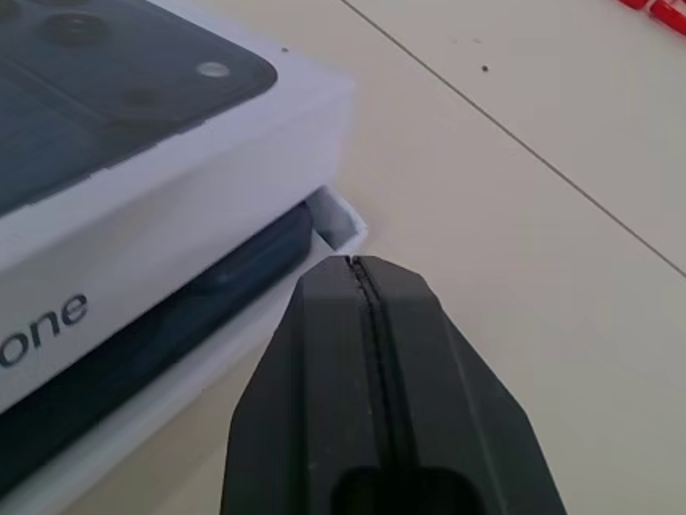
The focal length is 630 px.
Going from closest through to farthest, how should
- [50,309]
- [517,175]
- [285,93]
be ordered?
[50,309], [285,93], [517,175]

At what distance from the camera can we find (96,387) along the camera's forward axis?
10.7cm

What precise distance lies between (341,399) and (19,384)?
5.9 cm

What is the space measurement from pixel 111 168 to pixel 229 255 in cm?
3.0

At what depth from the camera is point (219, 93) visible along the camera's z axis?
129 mm

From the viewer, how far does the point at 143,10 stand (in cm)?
15.2

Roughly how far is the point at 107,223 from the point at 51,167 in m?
0.015

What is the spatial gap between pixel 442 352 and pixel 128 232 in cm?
5.8

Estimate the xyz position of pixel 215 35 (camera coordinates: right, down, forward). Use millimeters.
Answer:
(-31, -53, 147)

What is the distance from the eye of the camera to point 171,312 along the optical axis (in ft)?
0.395

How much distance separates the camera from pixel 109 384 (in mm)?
109

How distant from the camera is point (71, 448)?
105 millimetres

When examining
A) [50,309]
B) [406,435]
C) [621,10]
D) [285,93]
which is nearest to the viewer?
[406,435]

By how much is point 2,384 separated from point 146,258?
0.097ft

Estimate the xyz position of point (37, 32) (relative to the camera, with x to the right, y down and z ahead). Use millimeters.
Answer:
(-68, -50, 134)

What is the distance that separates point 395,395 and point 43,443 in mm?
66

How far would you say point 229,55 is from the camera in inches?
5.51

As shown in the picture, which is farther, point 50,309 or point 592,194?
point 592,194

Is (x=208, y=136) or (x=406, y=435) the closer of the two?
(x=406, y=435)

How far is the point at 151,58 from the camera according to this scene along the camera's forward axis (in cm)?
13.3

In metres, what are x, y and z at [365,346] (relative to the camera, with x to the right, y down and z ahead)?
(0.002, 0.010, 0.071)

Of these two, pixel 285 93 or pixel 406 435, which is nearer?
pixel 406 435

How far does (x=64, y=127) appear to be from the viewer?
111 mm
